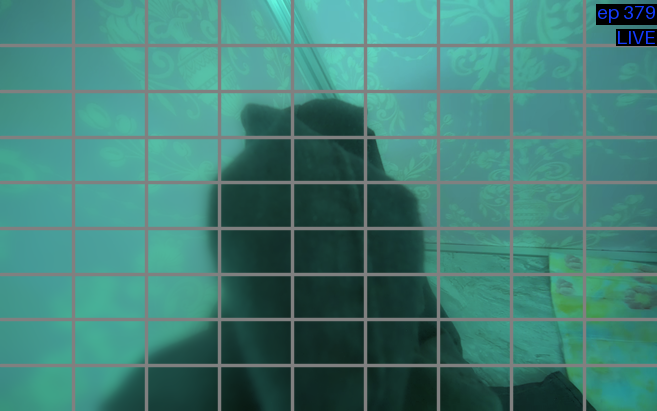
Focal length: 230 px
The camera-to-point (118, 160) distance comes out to twenty-five centimetres.
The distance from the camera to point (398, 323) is six centimetres.
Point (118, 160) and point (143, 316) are seventeen centimetres apart.
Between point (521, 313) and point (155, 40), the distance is eighty centimetres.
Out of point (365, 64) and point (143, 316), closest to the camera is point (143, 316).
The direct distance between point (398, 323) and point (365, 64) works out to forty-nine centimetres.
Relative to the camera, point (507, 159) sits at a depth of forty-seven centimetres.
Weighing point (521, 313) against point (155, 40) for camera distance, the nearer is point (155, 40).
